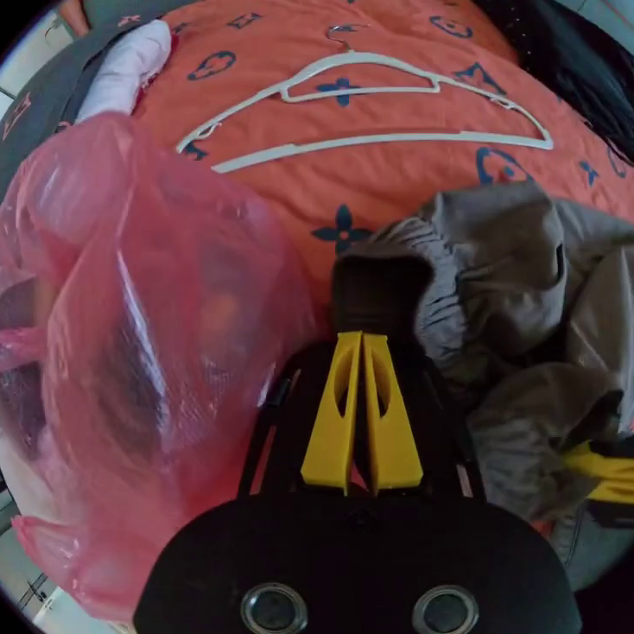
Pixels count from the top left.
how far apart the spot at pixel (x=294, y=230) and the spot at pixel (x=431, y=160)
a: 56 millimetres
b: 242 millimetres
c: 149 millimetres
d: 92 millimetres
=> c
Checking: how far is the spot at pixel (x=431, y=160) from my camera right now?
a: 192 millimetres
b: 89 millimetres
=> a
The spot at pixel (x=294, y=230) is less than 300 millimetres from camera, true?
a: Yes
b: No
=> a
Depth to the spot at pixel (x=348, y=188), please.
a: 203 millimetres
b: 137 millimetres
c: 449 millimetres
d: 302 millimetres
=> a
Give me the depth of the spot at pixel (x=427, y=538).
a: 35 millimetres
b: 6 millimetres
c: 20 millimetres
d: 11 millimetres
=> a
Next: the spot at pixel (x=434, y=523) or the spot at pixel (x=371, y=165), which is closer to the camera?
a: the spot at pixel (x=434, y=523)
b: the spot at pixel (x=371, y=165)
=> a
